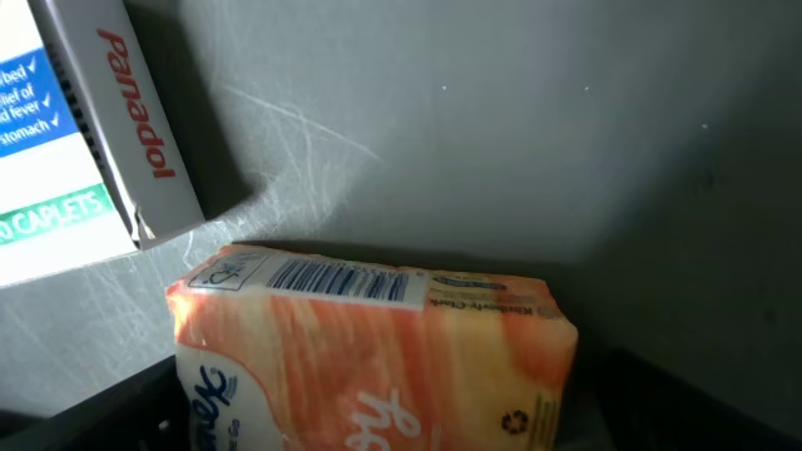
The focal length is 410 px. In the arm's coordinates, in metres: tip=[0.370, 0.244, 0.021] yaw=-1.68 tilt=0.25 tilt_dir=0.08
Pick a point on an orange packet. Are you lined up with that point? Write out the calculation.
Orange packet: at (343, 355)
Going straight down, the gripper lands at: (400, 370)
Error right in the image: about -0.009 m
Error up in the image: about 0.016 m
Image right, in the arm's axes = (cos(yaw), sin(yaw)) = (cos(-1.68), sin(-1.68)) = (-0.109, -0.994)
Image up, in the arm's axes = (-sin(yaw), cos(yaw)) = (0.994, -0.109)
Move = error right * image right + error up * image up = -0.009 * (-0.109, -0.994) + 0.016 * (0.994, -0.109) = (0.017, 0.007) m
New position = tip + move = (0.370, 0.244) + (0.017, 0.007) = (0.387, 0.251) m
Length of the move = sqrt(0.017^2 + 0.007^2) = 0.018 m
Lined up (within 0.02 m)? 0.018 < 0.02, so yes
